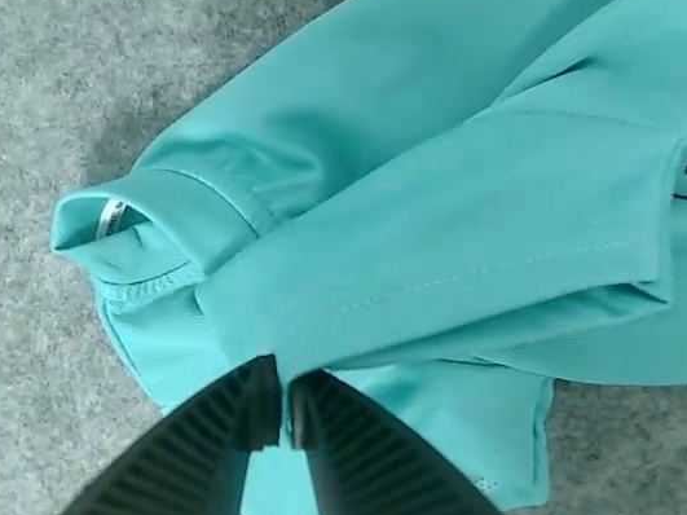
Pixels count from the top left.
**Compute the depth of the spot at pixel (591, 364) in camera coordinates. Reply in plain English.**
Seen from the camera, the spot at pixel (591, 364) lies at a depth of 0.185 m.

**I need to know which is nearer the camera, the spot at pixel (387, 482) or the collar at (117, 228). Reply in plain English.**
Of the spot at pixel (387, 482) and the collar at (117, 228), nearest the camera position is the spot at pixel (387, 482).

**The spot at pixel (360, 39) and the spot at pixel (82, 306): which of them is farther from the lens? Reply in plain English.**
Out of the spot at pixel (360, 39) and the spot at pixel (82, 306), the one further from the camera is the spot at pixel (82, 306).

